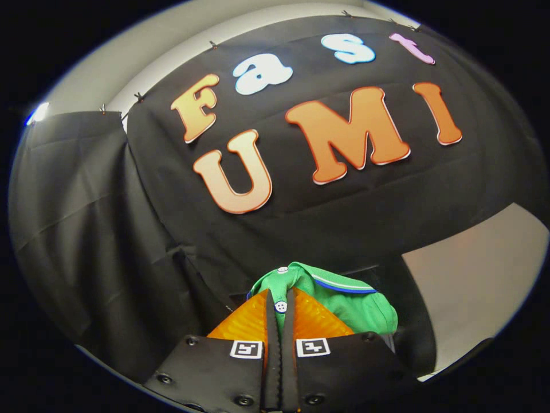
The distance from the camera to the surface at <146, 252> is 653 mm.
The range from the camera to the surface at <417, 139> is 462 mm.
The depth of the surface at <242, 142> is 613 mm.
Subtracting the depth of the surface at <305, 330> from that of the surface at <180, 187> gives 658 mm.
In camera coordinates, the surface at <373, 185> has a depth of 563 mm.
